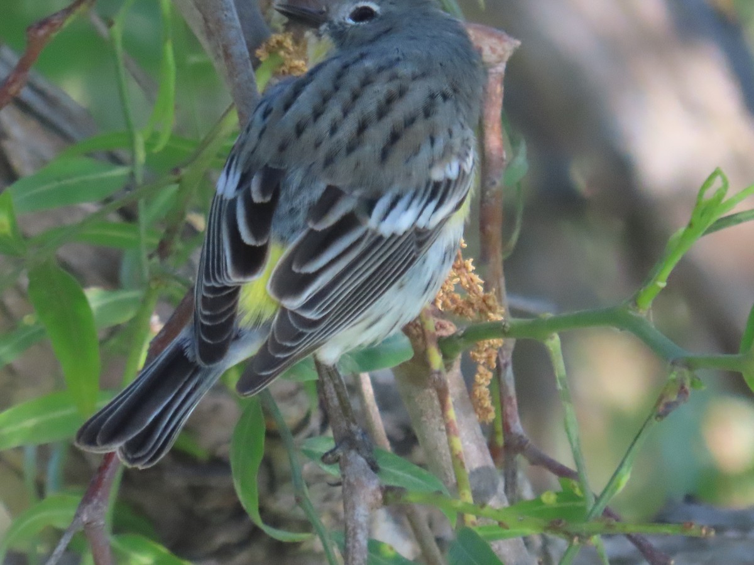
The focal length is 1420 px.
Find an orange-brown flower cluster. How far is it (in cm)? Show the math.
Pixel: (474, 311)
Opposite edges: (460, 243), (491, 421)
Apparent span = √((491 − 460)² + (421 − 243)²) = 181 px
True span ≈ 3.9 cm
Distance from the camera = focal length × true span / apparent span = 1420 × 3.9 / 181 = 30.6 cm
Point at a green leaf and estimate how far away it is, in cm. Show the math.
Pixel: (151, 143)
Opposite edges: (60, 152), (227, 152)
Apparent span = 227 − 60 = 167 px
True span ≈ 4.0 cm
Distance from the camera = focal length × true span / apparent span = 1420 × 4.0 / 167 = 34.0 cm
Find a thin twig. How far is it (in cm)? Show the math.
Pixel: (494, 232)
Opposite edges: (486, 29), (513, 500)
Apparent span = √((513 − 486)² + (500 − 29)²) = 472 px
True span ≈ 11.1 cm
Distance from the camera = focal length × true span / apparent span = 1420 × 11.1 / 472 = 33.4 cm
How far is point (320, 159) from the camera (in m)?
0.319
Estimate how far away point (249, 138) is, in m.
0.318
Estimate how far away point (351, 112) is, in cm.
32.8
